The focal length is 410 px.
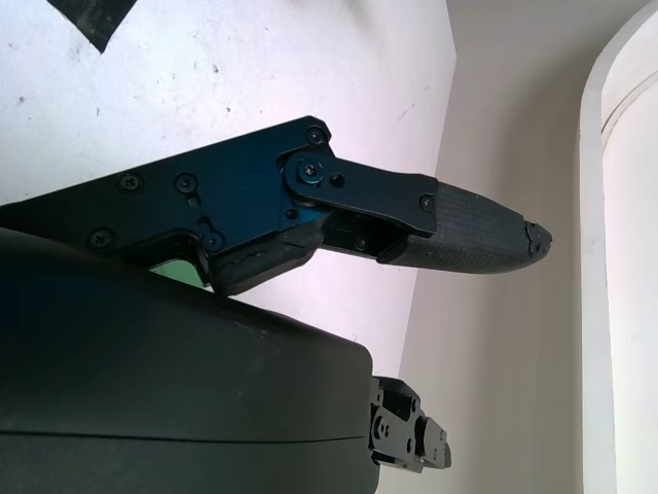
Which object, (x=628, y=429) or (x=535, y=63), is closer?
(x=628, y=429)

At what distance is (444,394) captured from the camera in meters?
0.637

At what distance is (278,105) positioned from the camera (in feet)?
1.055

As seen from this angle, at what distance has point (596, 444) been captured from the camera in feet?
1.753

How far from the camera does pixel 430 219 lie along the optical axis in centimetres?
8.8

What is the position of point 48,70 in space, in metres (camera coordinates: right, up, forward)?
(-0.123, 0.076, 0.171)

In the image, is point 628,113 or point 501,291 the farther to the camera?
point 628,113

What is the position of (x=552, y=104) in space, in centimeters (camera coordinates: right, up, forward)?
(45.5, 30.4, 85.0)

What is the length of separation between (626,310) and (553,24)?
64.6 cm

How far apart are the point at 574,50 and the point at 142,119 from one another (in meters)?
0.979

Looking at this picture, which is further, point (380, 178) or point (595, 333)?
point (595, 333)

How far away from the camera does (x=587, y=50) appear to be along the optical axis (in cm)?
86.9

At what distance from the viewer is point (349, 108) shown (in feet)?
1.449

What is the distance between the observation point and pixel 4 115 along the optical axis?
0.518ft

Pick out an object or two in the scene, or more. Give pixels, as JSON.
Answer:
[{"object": "green block", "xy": [175, 269]}]

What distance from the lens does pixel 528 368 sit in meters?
0.631
